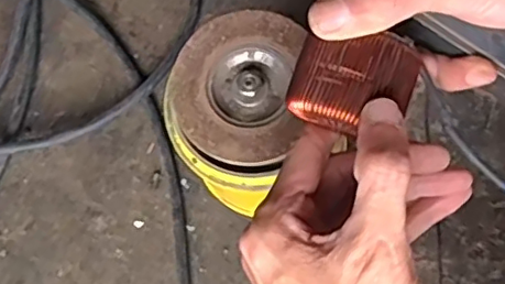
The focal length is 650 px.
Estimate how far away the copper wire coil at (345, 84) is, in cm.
26.1
